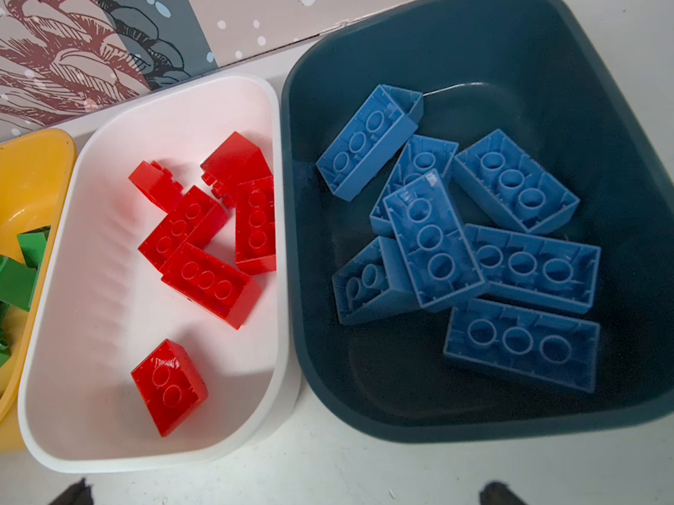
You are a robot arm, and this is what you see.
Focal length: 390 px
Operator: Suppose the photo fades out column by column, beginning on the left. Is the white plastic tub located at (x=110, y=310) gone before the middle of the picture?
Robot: yes
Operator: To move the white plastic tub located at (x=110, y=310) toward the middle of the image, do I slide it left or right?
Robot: right
